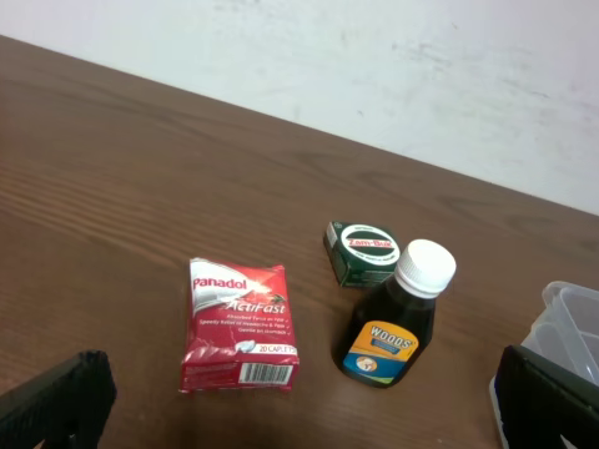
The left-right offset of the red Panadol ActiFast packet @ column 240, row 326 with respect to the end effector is 1.3 inches to the left.
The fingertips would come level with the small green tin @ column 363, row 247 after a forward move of 9.6 inches.
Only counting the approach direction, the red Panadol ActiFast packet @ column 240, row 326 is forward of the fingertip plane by 5.0 inches.
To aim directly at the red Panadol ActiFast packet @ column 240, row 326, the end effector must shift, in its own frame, down.
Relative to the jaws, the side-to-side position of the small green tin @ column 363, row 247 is 2.4 inches to the right.
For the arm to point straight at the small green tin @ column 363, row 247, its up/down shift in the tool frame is 4.1 inches down.
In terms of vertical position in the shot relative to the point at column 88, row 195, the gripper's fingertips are further down.
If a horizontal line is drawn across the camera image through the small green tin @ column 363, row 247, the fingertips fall below it.
